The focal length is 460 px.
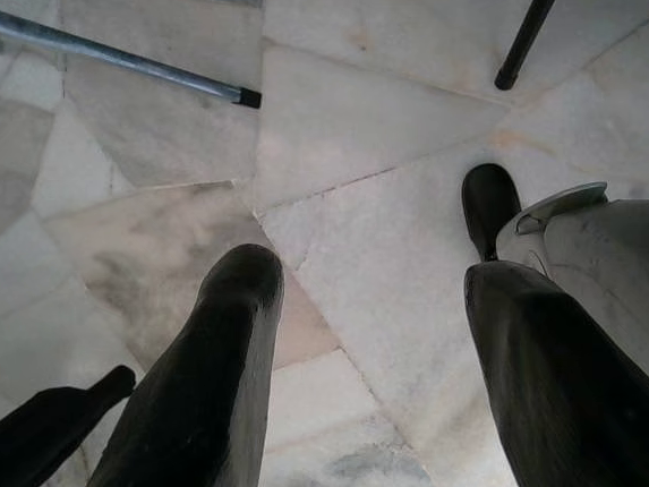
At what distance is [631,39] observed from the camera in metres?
0.548

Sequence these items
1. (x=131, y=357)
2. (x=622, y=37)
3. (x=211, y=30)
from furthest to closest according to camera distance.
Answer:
(x=131, y=357) > (x=211, y=30) > (x=622, y=37)

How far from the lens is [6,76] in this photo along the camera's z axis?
729 millimetres

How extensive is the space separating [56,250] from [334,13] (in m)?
0.566

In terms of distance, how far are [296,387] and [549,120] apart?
51.3 centimetres

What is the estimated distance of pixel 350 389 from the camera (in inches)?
26.26

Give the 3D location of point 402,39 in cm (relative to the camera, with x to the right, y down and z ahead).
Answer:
(10.3, -26.9, 60.0)

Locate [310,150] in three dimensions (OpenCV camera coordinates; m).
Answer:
(-0.019, -0.130, 0.640)

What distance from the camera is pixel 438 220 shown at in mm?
617

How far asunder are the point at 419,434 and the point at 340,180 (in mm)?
384

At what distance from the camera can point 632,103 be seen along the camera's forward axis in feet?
1.819

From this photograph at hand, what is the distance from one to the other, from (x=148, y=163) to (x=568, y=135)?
0.586 meters

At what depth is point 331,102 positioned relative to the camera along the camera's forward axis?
2.059 ft

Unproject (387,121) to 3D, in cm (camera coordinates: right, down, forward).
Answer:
(8.5, -16.4, 61.5)

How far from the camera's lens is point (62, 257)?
0.747m

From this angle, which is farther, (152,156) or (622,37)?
(152,156)

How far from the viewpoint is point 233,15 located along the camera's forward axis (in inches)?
25.23

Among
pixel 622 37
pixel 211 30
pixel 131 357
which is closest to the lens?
pixel 622 37

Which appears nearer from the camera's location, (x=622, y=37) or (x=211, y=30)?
(x=622, y=37)

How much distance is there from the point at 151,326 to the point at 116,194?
0.213 meters

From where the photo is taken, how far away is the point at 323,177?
64.1 cm

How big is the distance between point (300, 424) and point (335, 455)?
72mm

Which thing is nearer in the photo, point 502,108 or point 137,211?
point 502,108
